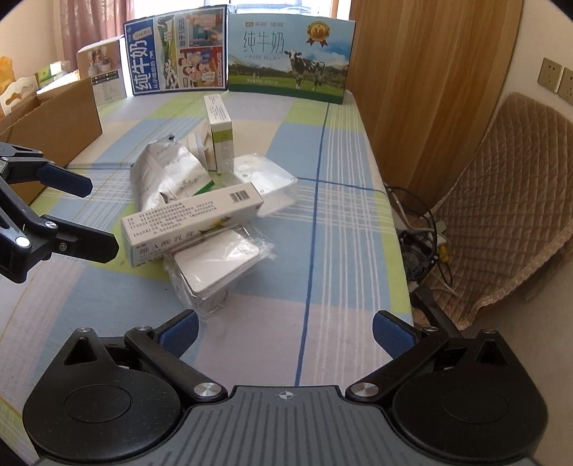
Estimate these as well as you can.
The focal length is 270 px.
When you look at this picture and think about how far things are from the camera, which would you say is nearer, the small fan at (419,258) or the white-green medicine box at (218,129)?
The white-green medicine box.
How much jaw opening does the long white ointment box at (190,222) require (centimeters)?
3.4 centimeters.
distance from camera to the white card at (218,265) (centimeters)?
18.6 centimeters.
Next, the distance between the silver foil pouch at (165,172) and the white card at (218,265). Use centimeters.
12.1 centimeters.
